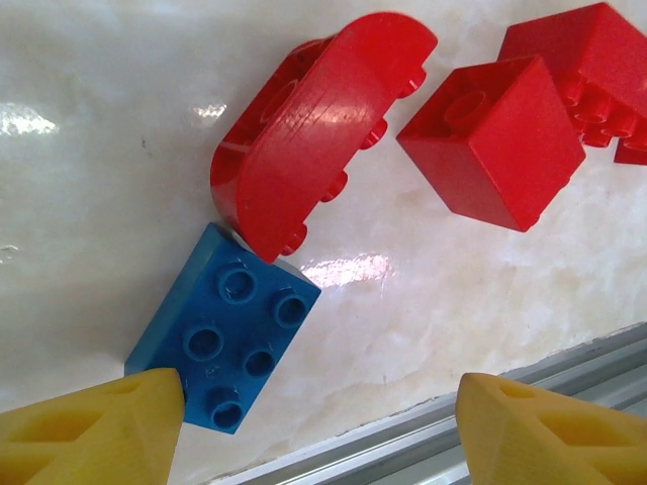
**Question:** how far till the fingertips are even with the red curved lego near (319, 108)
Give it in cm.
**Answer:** 1.7 cm

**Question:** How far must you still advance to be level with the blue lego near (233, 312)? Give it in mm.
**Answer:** 13 mm

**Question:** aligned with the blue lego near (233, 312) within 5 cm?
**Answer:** yes

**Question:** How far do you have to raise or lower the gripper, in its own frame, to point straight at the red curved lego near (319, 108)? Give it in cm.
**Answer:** up: 6.1 cm

